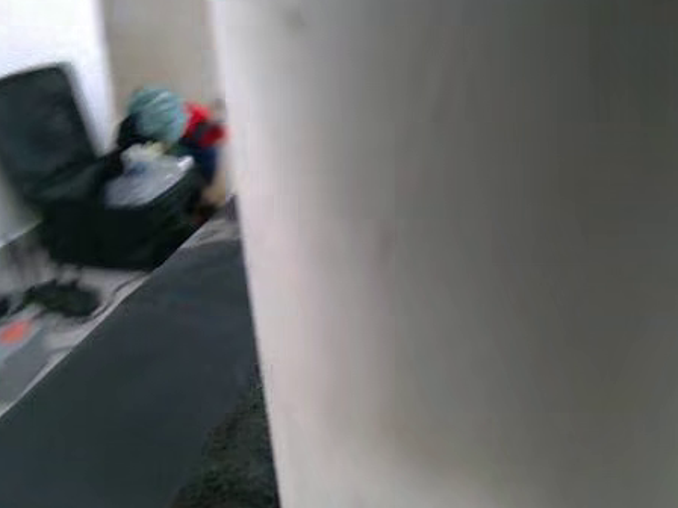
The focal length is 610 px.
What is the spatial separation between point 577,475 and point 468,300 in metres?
0.02

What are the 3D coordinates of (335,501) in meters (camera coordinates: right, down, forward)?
(0.000, 0.026, 0.062)

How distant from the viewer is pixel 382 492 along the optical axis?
58mm

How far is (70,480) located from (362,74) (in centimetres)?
29.2

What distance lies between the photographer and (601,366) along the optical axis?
0.05 meters

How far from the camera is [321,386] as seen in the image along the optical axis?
0.06 metres

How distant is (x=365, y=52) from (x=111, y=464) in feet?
0.96

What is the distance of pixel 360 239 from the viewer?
0.168 ft

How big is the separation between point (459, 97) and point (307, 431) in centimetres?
3.6

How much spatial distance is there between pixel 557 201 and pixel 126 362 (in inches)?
13.83

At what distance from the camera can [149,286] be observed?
1.429 ft

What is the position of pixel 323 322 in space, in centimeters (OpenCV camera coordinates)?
(-0.1, 0.6, 5.6)

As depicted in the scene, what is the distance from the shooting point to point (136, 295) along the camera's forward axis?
42.6 cm

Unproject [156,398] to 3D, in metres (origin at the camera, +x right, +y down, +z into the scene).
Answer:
(-0.097, 0.078, 0.332)

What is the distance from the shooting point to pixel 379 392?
0.06 m

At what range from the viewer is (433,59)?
4.5 cm

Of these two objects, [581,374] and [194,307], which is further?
[194,307]

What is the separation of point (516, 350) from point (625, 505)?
0.065ft

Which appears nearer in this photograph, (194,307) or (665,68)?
(665,68)

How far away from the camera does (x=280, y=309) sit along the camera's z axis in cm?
6.0

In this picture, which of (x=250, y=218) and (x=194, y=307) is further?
(x=194, y=307)
